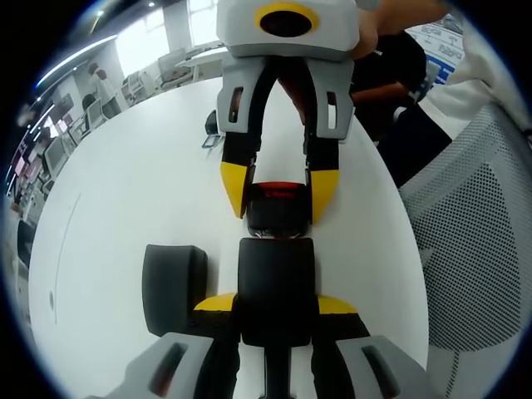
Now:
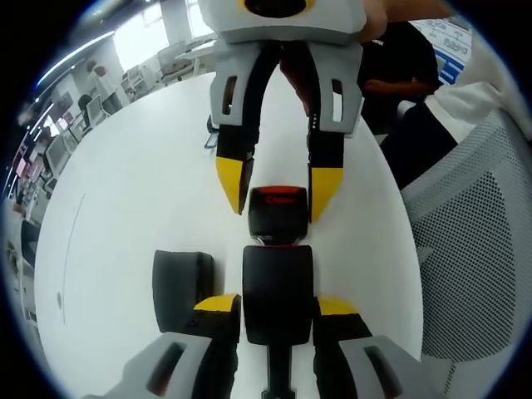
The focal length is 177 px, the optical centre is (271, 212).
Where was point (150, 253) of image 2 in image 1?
[142, 249]
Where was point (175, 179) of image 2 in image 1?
[172, 179]
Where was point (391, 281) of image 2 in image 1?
[393, 278]
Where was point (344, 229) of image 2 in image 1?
[342, 226]
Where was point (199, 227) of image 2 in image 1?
[194, 224]
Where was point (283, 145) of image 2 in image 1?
[279, 146]
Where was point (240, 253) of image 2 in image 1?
[236, 251]
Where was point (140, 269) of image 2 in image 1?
[132, 267]
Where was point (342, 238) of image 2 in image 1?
[340, 235]
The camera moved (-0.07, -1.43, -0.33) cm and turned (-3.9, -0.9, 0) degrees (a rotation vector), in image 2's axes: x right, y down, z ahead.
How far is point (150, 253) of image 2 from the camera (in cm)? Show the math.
In image 1: (142, 249)
Lens distortion: too large to triangulate
Depth by eye ≈ 15.1 cm
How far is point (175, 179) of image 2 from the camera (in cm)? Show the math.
In image 1: (172, 179)
Lens distortion: too large to triangulate
Depth by eye ≈ 19.5 cm
